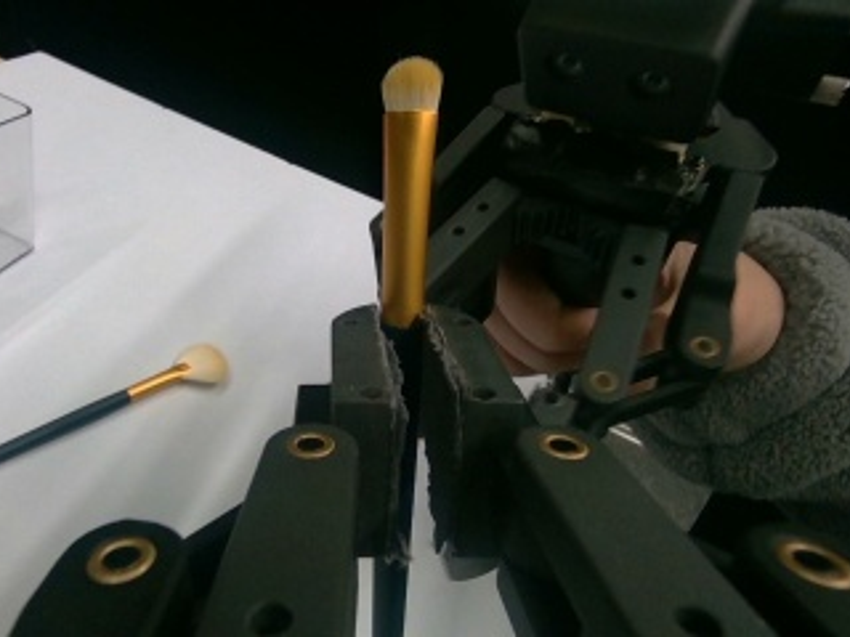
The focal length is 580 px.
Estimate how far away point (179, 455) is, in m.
0.269
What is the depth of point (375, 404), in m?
0.075
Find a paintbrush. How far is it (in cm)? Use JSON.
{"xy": [200, 364], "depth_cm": 30.5}
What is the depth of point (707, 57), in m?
0.123
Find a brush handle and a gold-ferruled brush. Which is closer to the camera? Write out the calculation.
Brush handle: pixel (110, 404), depth ≈ 27.1 cm
Gold-ferruled brush: pixel (410, 83), depth ≈ 8.0 cm
Depths: 8.0 < 27.1
Closer to the camera: gold-ferruled brush
